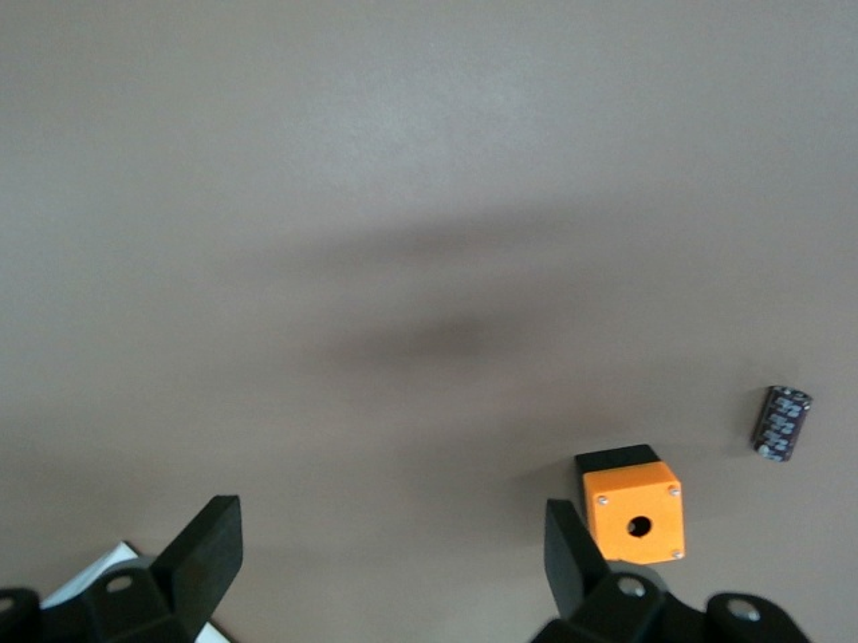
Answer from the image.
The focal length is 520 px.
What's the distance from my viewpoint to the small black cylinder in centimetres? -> 45.1 cm.
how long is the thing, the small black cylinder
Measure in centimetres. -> 6.6 cm.
